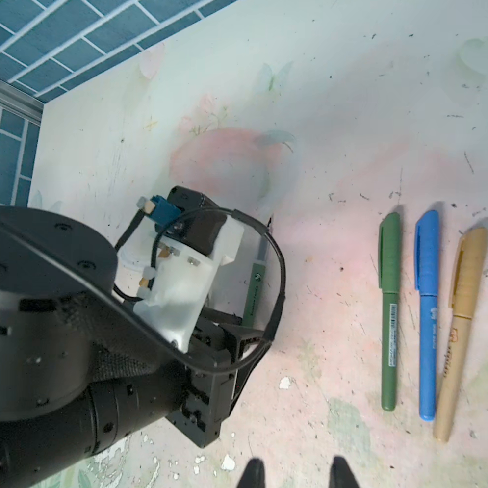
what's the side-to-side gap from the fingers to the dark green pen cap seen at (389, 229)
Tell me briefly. Looks like 0.076 meters right.
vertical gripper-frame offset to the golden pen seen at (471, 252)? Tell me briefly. Should be 0.005 meters up.
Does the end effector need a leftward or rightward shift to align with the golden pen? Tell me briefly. right
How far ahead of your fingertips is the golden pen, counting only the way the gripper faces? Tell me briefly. Still 0.148 meters.
